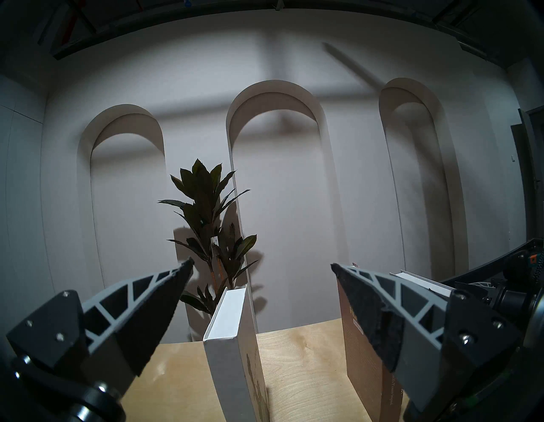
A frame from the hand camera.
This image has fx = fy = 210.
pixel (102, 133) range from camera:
1.65m
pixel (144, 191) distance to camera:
1.66m
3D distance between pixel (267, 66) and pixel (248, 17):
0.57m
